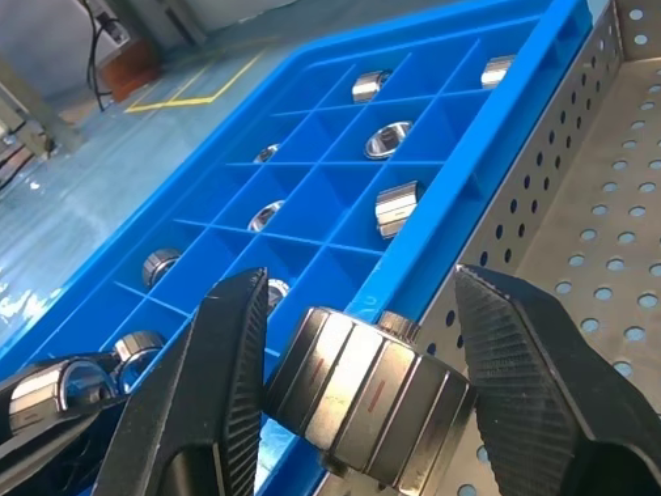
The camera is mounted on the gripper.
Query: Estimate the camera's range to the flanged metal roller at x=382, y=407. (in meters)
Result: 0.088 m or so.
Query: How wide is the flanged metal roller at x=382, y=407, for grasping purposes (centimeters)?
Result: I'd say 3.4 cm.
